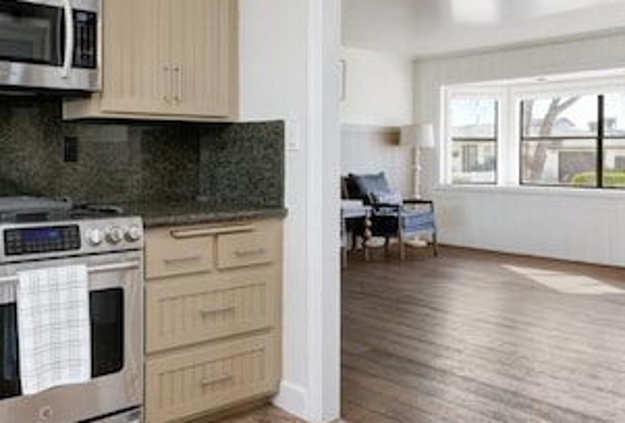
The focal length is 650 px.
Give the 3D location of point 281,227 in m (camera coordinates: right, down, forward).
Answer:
(-0.15, 0.07, 2.91)

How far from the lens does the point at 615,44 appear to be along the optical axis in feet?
23.4

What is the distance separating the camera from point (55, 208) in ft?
7.29

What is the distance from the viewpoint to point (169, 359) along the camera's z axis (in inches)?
99.3

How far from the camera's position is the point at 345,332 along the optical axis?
4348 mm

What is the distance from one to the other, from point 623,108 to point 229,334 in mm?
6323

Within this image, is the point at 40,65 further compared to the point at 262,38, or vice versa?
the point at 262,38

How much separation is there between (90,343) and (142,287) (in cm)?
28

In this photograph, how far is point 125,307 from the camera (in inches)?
89.3

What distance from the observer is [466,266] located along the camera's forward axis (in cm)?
715

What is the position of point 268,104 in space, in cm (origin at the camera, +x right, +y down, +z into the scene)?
(-21, -49, 294)

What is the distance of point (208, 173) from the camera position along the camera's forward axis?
3.28 metres

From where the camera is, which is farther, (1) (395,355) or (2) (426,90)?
(2) (426,90)

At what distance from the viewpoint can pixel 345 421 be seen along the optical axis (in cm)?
290

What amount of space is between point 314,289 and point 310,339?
8.5 inches

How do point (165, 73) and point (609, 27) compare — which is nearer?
point (165, 73)

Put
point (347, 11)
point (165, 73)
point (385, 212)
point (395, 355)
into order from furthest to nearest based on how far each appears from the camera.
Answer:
1. point (385, 212)
2. point (347, 11)
3. point (395, 355)
4. point (165, 73)

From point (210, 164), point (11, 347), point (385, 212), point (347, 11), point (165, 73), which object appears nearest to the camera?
point (11, 347)

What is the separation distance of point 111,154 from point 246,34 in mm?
864

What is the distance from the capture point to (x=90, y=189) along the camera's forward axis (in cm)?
288

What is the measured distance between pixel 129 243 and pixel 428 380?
74.7 inches

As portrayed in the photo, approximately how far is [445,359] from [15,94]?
2.73 metres

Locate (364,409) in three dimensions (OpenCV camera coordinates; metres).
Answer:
(0.21, 0.89, 3.05)
